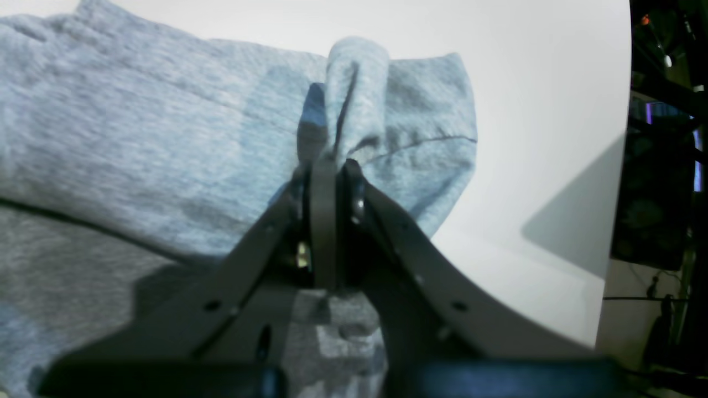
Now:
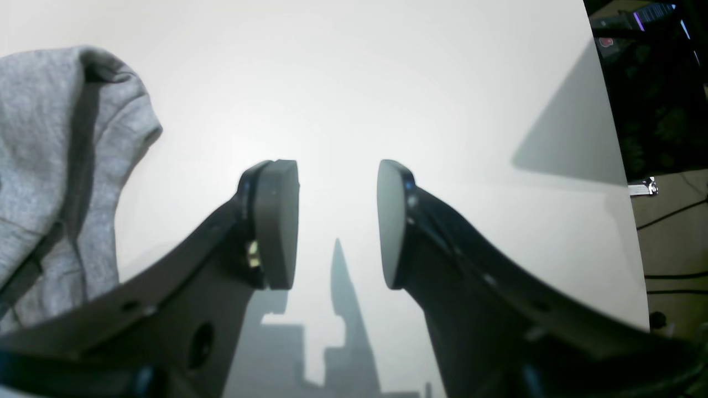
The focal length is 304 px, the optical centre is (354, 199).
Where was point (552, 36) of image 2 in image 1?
[592, 120]
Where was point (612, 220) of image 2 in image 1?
[581, 307]
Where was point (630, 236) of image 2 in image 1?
[591, 324]
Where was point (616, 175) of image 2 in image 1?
[598, 266]
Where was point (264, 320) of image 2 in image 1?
hidden
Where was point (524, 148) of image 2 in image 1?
[534, 220]
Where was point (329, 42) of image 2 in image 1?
[396, 57]
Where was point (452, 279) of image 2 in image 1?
on the gripper
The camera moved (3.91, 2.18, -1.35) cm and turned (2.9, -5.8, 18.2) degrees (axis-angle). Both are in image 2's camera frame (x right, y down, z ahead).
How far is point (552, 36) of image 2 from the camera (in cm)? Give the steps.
In image 1: (592, 120)
Lens distortion: small
Corrected for the turn = (592, 120) rotated by (-2.9, 5.8, -18.2) degrees = (602, 50)
Disparity in x = 602 − 552 = 50 px
Pixels from centre = 602 − 354 = 248 px
Depth = (focal length × move right − pixels from centre × move ahead) ÷ disparity = (304 × 3.91 − 248 × (-1.35)) ÷ 50 = (1188.64 − (-334.8)) ÷ 50 = 1523.44 ÷ 50 = 30.5 cm
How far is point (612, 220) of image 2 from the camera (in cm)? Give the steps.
In image 1: (581, 307)
Lens distortion: small
Corrected for the turn = (581, 307) rotated by (-2.9, 5.8, -18.2) degrees = (665, 245)
Disparity in x = 665 − 612 = 53 px
Pixels from centre = 665 − 354 = 311 px
Depth = (focal length × move right − pixels from centre × move ahead) ÷ disparity = (304 × 3.91 − 311 × (-1.35)) ÷ 53 = (1188.64 − (-419.85)) ÷ 53 = 1608.49 ÷ 53 = 30.3 cm
